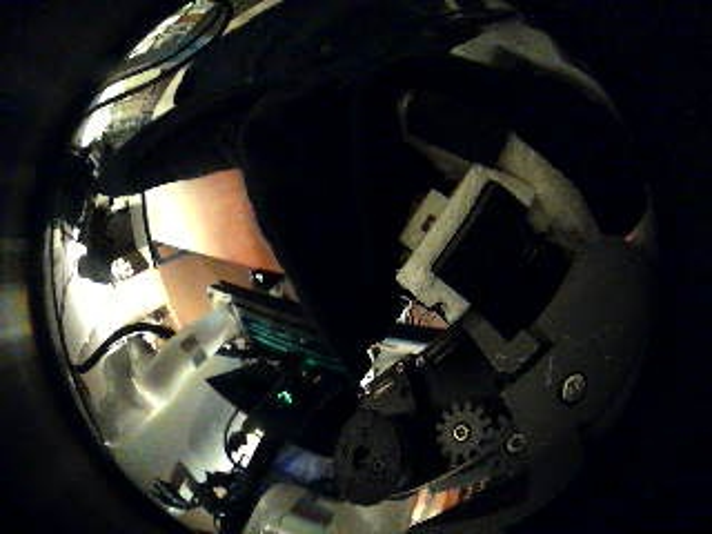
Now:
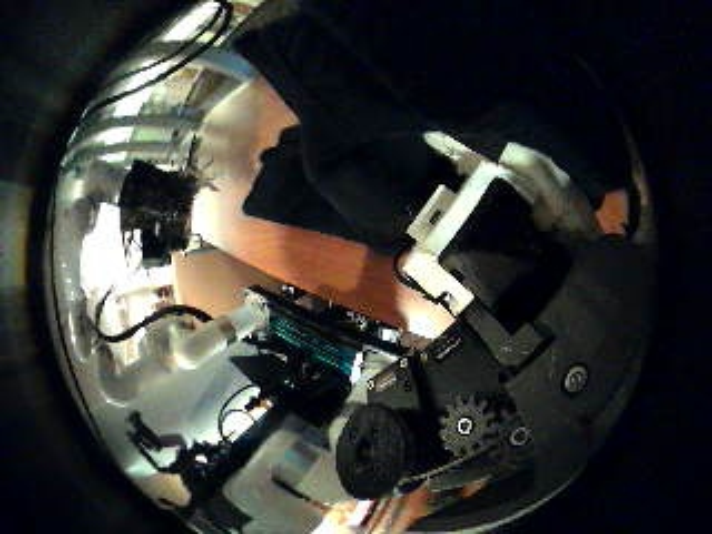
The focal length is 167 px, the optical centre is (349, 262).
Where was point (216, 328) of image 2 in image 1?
[179, 347]
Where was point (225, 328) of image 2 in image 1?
[188, 346]
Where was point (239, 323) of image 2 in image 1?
[204, 336]
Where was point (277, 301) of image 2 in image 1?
[244, 297]
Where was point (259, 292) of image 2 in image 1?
[226, 290]
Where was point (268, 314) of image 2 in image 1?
[238, 317]
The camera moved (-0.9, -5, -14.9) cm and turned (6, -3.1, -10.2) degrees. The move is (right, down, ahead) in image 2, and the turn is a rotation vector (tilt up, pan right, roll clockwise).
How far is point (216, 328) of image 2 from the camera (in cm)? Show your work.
In image 1: (179, 347)
Lens distortion: too large to triangulate
Estimated depth: about 38.9 cm
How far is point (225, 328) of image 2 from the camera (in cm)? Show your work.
In image 1: (188, 346)
Lens distortion: too large to triangulate
Estimated depth: about 40.7 cm
